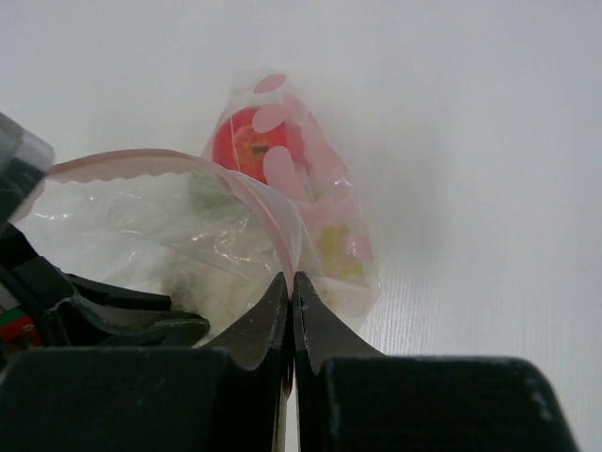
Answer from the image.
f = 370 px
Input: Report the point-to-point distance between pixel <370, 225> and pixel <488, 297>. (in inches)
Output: approximately 4.7 in
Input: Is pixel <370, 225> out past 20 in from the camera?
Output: nope
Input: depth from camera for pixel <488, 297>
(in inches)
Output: approximately 12.5 in
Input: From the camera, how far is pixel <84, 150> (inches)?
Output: approximately 13.6 in
